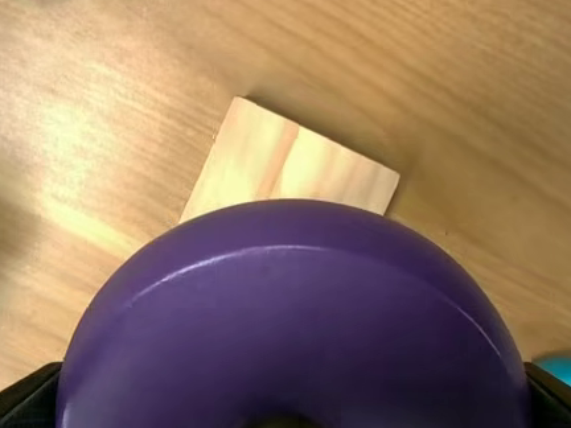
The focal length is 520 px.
Along the viewing direction, how far away is pixel (218,329), in cm? A rough figure will do. Number only.
8
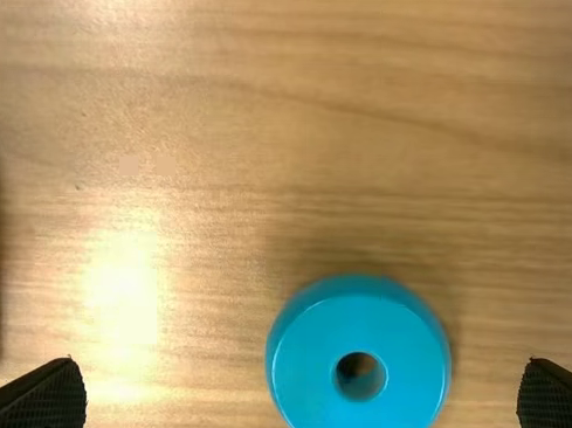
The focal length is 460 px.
Along the viewing direction, how far away is pixel (153,60), in cm? A rough figure will do. Number only.
16
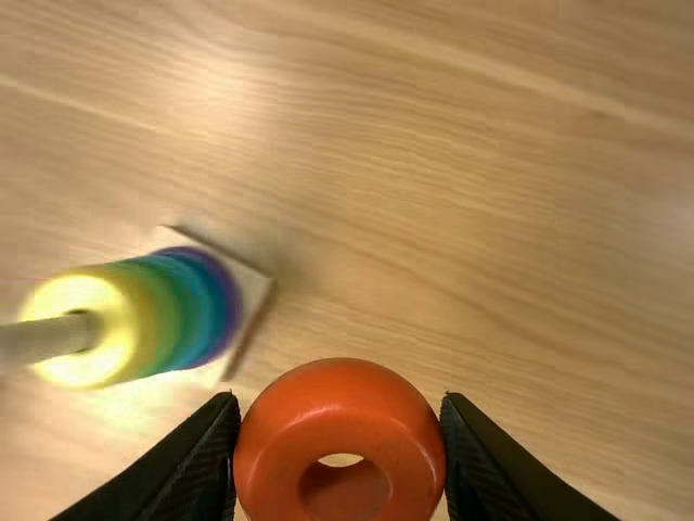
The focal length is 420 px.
Along the viewing direction, how far away is pixel (557,210), in cm? A rough figure will do. Number only.
30
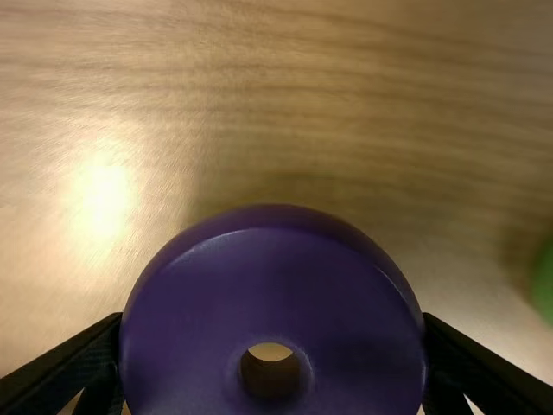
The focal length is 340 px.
Along the viewing direction, how far away is pixel (249,230), in cm? A rough figure will do. Number only.
7
